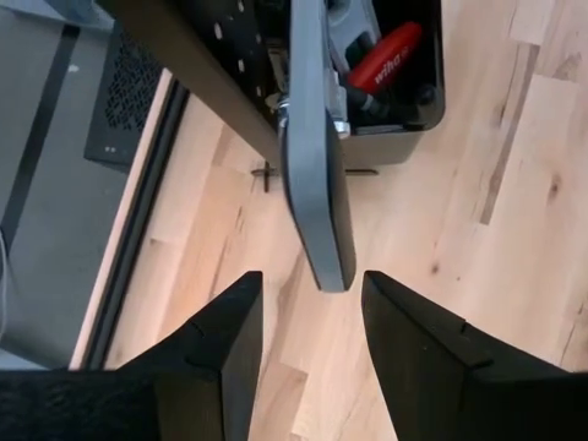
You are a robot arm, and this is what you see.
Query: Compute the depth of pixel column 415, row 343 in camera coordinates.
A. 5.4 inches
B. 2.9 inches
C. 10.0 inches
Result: B
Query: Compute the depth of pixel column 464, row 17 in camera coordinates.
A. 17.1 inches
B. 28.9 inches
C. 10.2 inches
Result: A
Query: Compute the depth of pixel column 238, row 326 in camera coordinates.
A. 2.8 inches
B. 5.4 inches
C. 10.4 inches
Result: A
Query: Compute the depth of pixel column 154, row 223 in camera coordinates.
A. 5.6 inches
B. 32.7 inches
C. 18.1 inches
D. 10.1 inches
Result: C
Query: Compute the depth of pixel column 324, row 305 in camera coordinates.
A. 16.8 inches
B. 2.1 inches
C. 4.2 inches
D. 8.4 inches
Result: A
